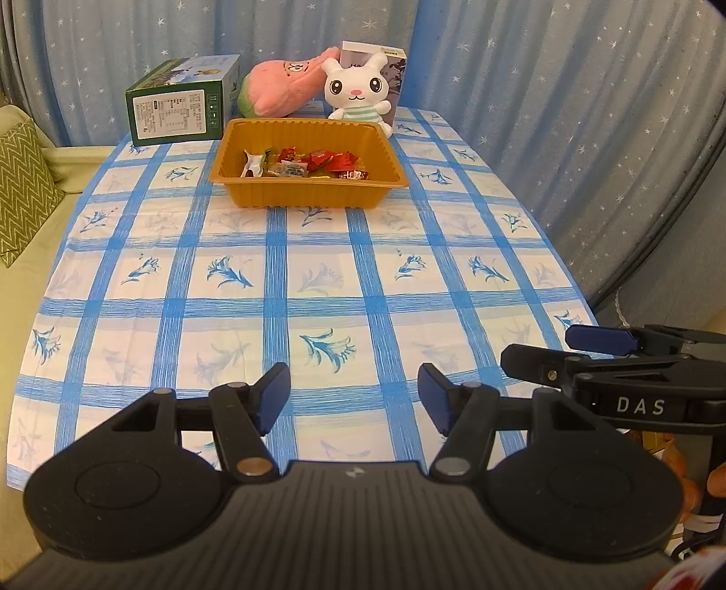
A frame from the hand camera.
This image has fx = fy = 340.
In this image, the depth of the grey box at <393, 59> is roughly 56.9 cm.
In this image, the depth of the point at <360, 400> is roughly 32.1 cm.
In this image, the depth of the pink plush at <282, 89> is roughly 58.6 cm.
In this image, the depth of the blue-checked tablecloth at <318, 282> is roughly 40.8 cm.
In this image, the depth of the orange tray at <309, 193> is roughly 45.3 cm.
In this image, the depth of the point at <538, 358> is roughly 15.8 cm.
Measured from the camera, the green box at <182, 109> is 51.9 cm away.
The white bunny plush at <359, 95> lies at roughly 55.9 cm from the camera.
